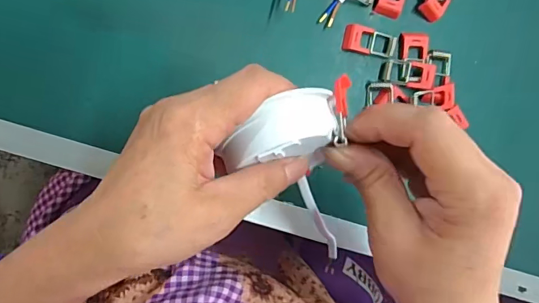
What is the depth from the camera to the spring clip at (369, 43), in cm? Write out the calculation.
Edge pixels: (343, 35), (395, 48)
Actual size across the line of sight ≈ 3.8 cm
Apparent size = √((395 - 343)² + (48 - 35)²) = 54 px
Focal length ≈ 440 px
Distance from the camera = focal length · actual size / apparent size = 440 · 3.8 / 54 = 31.0 cm
